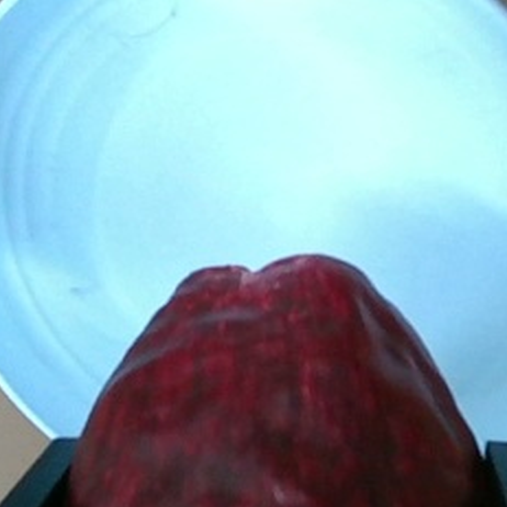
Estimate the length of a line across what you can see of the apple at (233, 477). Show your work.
Actual span ≈ 6.4 cm
Opposite edges: (69, 477), (483, 477)
Span in the image = 483 - 69 = 414 px
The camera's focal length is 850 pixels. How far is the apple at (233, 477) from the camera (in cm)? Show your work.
Distance from the camera = focal length * actual span / span in the image = 850 * 6.4 / 414 = 13.1 cm
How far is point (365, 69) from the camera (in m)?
0.246
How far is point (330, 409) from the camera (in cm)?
12.2
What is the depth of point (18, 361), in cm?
27.6
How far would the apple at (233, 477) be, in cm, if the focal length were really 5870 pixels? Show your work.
Distance from the camera = focal length * actual span / span in the image = 5870 * 6.4 / 414 = 90.7 cm
